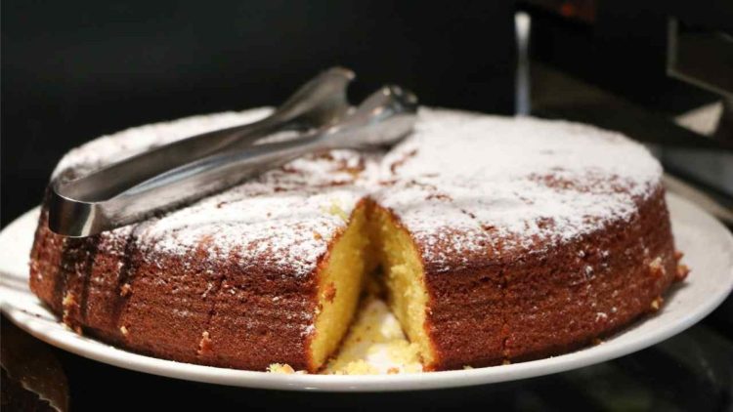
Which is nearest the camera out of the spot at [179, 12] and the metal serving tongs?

the metal serving tongs

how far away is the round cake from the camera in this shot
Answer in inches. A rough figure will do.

approx. 23 inches

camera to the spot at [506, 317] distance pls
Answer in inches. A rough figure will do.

approx. 21 inches

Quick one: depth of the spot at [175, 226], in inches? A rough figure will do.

approx. 22 inches

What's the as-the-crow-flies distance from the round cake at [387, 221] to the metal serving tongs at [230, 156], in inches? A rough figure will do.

approx. 3 inches

